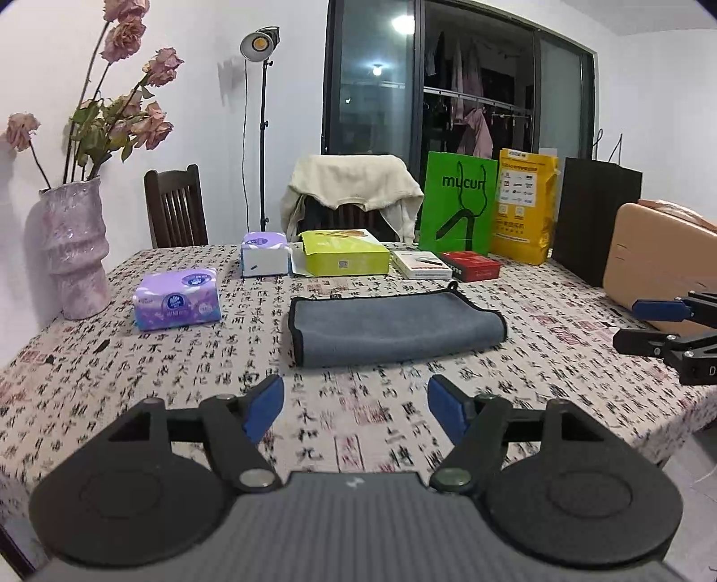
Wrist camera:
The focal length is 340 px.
**Question:** I need the actual distance from the spot at <528, 366> to the spot at <529, 386>, not the on-screen one. Measure in inches. Answer in a sentence.
**Answer:** The Euclidean distance from the spot at <528, 366> to the spot at <529, 386> measures 1.9 inches.

**Question:** Roughly how far is the spot at <416, 68> from the patterned table @ <385, 416> in the actual scene? Measure in inches. Answer in a sentence. Answer "skip" if you can't see it.
**Answer:** As the crow flies, the spot at <416, 68> to the patterned table @ <385, 416> is 93.2 inches.

**Question:** distance from camera to the spot at <457, 54>? Measure in inches. Answer in a sentence.
**Answer:** Relative to the camera, the spot at <457, 54> sits at a depth of 106.5 inches.

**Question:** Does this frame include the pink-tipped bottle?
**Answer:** No

